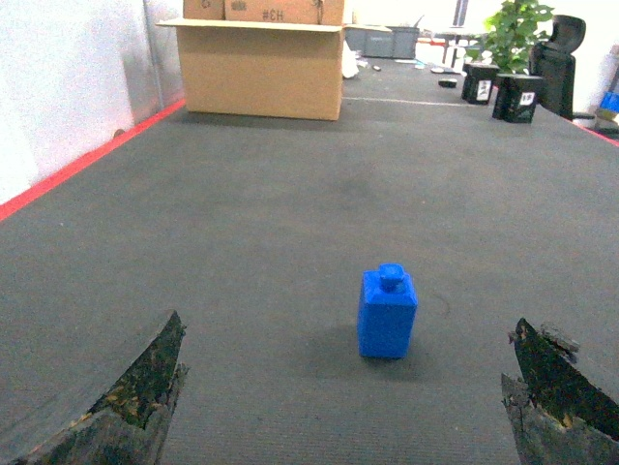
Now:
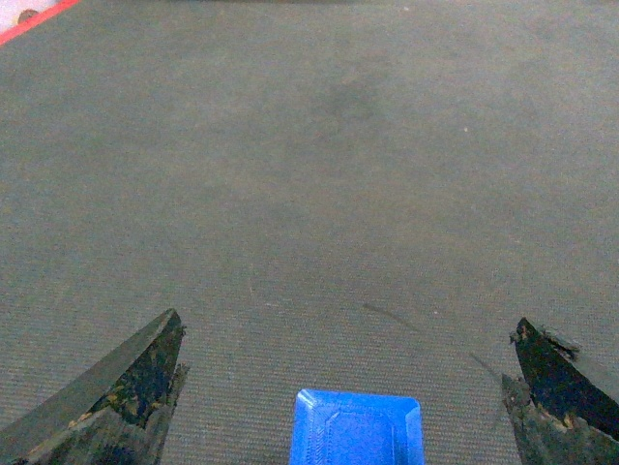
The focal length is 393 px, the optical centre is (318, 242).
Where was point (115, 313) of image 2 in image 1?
[249, 277]
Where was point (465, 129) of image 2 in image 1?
[423, 201]
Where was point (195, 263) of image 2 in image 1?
[285, 258]
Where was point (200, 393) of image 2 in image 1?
[304, 304]
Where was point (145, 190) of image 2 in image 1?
[244, 227]
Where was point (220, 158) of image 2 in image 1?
[282, 213]
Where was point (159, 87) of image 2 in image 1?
[230, 177]
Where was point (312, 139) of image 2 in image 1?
[334, 205]
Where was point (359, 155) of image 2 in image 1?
[363, 213]
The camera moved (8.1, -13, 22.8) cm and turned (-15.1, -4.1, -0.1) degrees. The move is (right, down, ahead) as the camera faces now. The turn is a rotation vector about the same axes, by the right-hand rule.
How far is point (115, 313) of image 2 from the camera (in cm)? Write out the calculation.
In image 1: (249, 277)
Lens distortion: small
With the camera's turn undone = (249, 277) rotated by (15.1, 4.1, 0.1) degrees = (277, 173)
Parallax in x = 277 - 115 = 162 px
Pixels from centre = 277 - 318 = -41 px
Depth = (focal length * move right - pixels from centre * move ahead) / parallax = (393 * 8.1 - (-41) * 22.8) / 162 = (3183.3 - (-934.8)) / 162 = 4118.1 / 162 = 25.4 cm
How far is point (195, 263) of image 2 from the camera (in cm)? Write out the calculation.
In image 1: (285, 258)
Lens distortion: small
With the camera's turn undone = (285, 258) rotated by (15.1, 4.1, 0.1) degrees = (313, 153)
Parallax in x = 313 - 195 = 118 px
Pixels from centre = 313 - 318 = -5 px
Depth = (focal length * move right - pixels from centre * move ahead) / parallax = (393 * 8.1 - (-5) * 22.8) / 118 = (3183.3 - (-114)) / 118 = 3297.3 / 118 = 27.9 cm
